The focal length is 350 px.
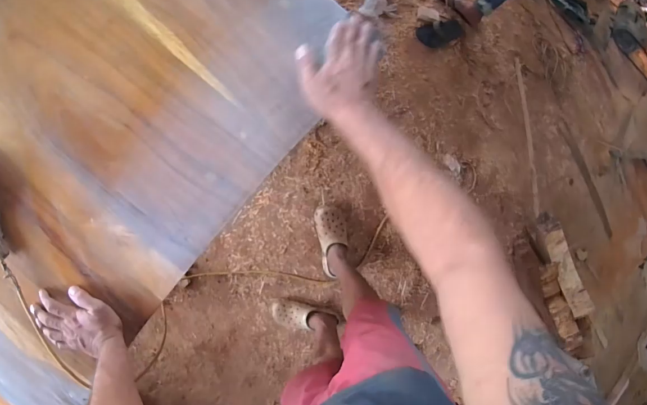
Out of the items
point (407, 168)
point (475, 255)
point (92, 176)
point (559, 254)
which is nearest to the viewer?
point (475, 255)

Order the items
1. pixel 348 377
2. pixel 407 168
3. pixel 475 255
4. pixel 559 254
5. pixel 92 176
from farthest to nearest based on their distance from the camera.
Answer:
1. pixel 559 254
2. pixel 348 377
3. pixel 92 176
4. pixel 407 168
5. pixel 475 255

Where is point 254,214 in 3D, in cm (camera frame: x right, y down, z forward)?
(-25.2, 4.4, 126.0)

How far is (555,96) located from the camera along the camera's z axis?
159.7 cm

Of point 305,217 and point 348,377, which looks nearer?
point 348,377

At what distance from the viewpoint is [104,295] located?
0.466m

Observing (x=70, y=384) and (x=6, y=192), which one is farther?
(x=70, y=384)

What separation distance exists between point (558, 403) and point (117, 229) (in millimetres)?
565

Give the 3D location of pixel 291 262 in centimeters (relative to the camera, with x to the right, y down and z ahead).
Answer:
(-12.0, 22.7, 130.2)

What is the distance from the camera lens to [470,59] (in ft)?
4.633

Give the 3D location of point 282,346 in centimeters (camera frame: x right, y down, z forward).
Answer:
(-16.7, 59.7, 134.6)

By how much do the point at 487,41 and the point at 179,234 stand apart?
164.0cm

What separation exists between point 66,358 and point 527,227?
1931 millimetres

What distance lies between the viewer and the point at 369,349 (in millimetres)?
671

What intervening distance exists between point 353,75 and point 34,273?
60.3 cm

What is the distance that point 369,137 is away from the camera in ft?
1.392

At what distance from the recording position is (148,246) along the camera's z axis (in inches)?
18.75

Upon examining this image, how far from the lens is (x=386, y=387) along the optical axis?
0.536 m

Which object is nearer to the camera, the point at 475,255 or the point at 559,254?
the point at 475,255

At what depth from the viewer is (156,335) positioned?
3.990ft

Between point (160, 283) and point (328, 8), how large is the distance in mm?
511

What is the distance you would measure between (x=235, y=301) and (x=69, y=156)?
97.9 centimetres

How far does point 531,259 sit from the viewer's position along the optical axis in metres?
1.456
